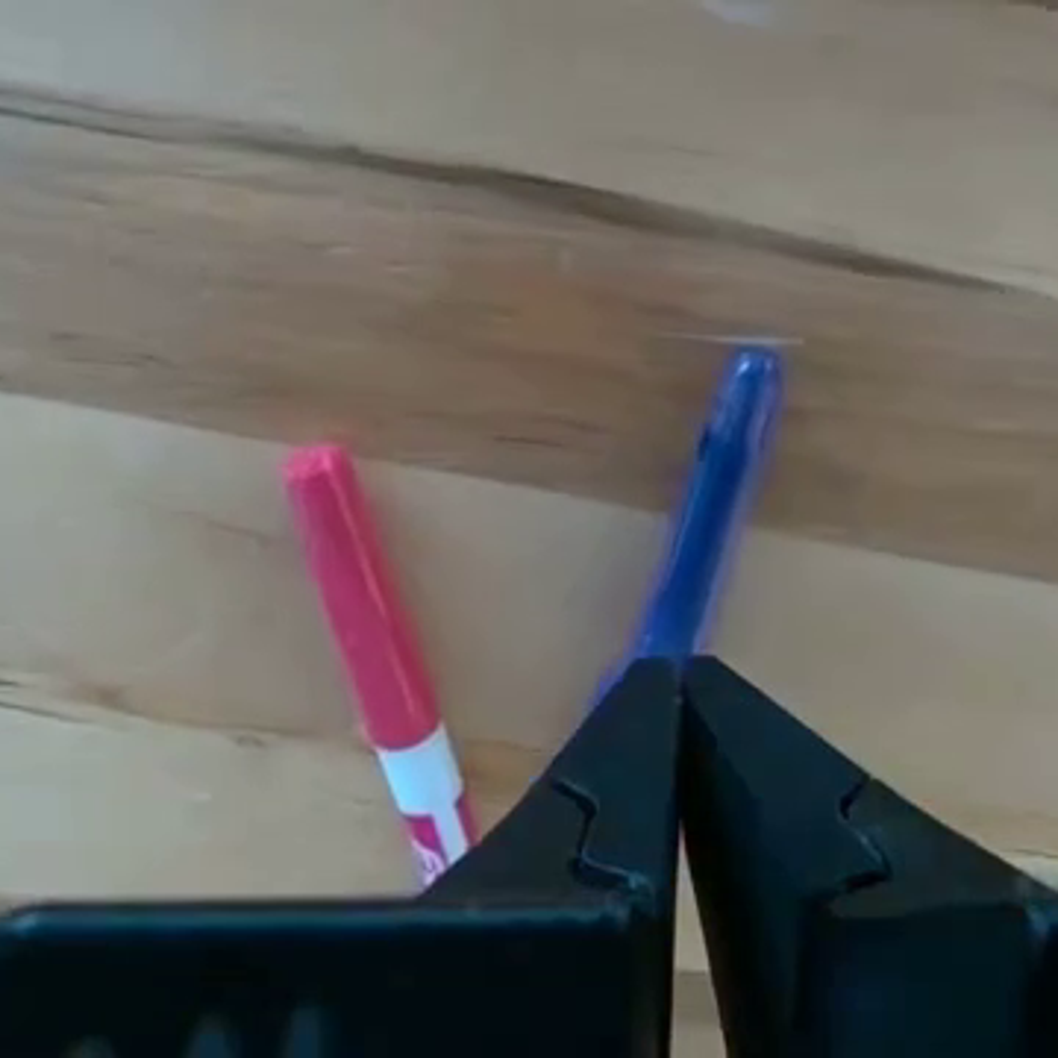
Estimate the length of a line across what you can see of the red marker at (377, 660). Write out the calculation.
Physical size ≈ 1.2 cm
Edges: (345, 671), (417, 647)
Size in pixels = sqrt((417 - 345)^2 + (671 - 647)^2) = 76 px
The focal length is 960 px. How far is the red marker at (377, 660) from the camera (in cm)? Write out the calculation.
Distance = focal length * physical size / size in pixels = 960 * 1.2 / 76 = 15.2 cm
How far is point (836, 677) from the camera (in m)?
0.164
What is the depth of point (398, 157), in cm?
13.0
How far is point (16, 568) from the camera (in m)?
0.144
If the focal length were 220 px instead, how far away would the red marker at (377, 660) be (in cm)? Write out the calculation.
Distance = focal length * physical size / size in pixels = 220 * 1.2 / 76 = 3.5 cm
